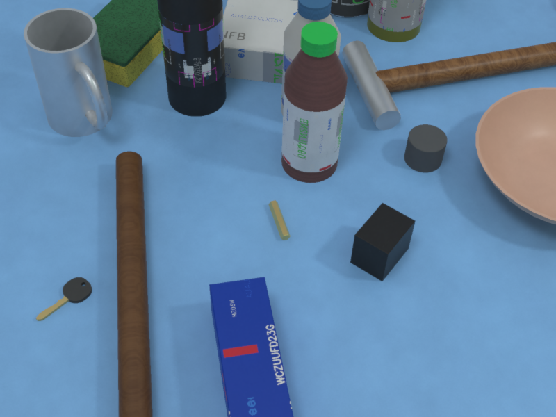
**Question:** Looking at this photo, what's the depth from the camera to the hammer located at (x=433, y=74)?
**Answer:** Approximately 83.1 centimeters.

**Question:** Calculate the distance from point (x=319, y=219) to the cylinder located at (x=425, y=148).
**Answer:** Close to 12.3 centimeters.

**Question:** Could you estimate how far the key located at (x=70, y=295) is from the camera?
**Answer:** Estimated at 67.1 centimeters.

